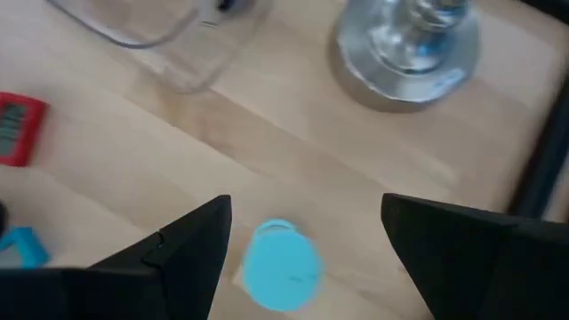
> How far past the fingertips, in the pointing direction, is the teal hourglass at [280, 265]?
~3 centimetres
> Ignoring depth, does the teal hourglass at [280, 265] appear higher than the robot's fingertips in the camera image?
No
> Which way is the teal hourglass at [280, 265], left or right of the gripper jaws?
Left
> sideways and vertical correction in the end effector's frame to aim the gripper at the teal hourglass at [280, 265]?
1 centimetre left; 5 centimetres down
